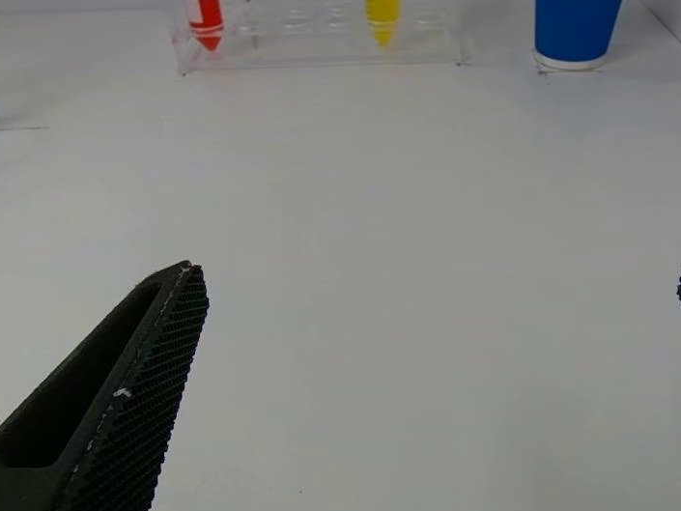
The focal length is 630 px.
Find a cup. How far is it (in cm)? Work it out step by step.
Location: (585, 24)
Edge pixels: (536, 6), (619, 8)
Apparent size = sqrt((619 - 536)**2 + (8 - 6)**2) = 83 px
True size ~ 6.1 cm
Distance = focal length * true size / apparent size = 630 * 6.1 / 83 = 46.3 cm
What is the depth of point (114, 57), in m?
0.549
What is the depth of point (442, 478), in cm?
23.6
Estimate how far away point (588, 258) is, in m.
0.329
